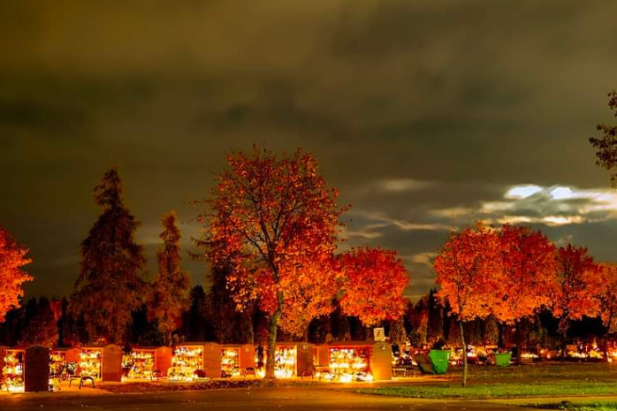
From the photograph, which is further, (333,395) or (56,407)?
(333,395)

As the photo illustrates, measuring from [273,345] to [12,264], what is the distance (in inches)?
976

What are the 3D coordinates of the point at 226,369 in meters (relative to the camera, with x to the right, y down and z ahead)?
(-4.93, 9.91, 51.87)

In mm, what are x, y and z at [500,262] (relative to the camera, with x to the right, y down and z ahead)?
(15795, 4723, 70340)

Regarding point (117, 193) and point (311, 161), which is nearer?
point (311, 161)

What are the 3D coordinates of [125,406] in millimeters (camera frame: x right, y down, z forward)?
(-6065, 6640, 28520)

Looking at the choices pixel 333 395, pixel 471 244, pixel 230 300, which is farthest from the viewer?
pixel 230 300

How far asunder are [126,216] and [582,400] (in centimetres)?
4668

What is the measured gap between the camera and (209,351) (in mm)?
49130

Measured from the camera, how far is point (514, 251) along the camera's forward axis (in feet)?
252

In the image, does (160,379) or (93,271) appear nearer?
(160,379)

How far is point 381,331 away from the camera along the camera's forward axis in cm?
5008

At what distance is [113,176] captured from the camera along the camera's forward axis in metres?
67.0

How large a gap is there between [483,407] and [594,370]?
100ft

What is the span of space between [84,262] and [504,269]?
114 feet

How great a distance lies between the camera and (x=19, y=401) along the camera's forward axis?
102 feet

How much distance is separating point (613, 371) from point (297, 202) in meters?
22.4

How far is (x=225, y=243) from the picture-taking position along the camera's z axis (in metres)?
45.8

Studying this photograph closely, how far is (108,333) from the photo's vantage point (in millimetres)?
68589

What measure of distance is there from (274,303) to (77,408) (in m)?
22.8

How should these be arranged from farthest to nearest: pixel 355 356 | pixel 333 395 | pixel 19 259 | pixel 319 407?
1. pixel 19 259
2. pixel 355 356
3. pixel 333 395
4. pixel 319 407

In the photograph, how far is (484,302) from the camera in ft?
210

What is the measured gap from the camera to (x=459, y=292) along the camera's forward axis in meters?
37.1
